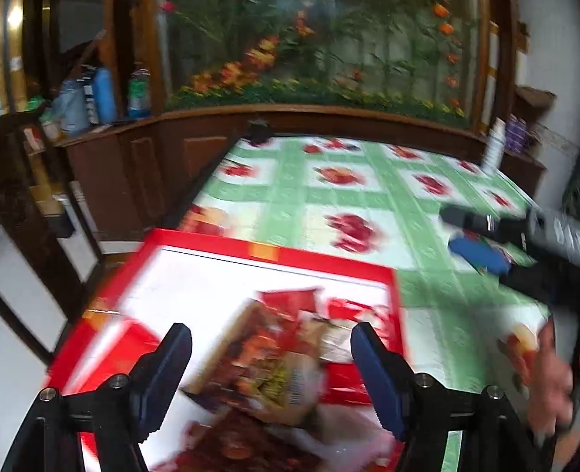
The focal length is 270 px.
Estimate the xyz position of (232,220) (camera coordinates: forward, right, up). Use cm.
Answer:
(36.9, -8.0, 2.2)

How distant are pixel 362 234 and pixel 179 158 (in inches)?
51.67

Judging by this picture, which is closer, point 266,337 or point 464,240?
point 266,337

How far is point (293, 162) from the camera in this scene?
547 mm

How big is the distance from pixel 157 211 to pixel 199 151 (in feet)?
1.507

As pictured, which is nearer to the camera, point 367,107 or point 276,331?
point 276,331

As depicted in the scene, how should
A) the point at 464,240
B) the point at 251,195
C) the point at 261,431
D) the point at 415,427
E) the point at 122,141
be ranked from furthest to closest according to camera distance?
the point at 122,141 → the point at 251,195 → the point at 464,240 → the point at 261,431 → the point at 415,427

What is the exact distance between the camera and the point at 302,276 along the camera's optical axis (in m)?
0.272

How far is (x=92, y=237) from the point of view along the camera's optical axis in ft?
2.008

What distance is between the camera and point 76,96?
3.304ft

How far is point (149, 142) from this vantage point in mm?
1246

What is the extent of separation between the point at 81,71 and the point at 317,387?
2022 mm

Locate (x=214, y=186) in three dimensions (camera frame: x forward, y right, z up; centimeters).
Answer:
(44.3, -12.9, 8.6)

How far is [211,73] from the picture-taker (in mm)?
1163

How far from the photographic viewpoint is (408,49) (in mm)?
1090

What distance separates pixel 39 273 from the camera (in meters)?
0.382

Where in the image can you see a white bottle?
[495,144]

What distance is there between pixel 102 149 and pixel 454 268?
1569mm
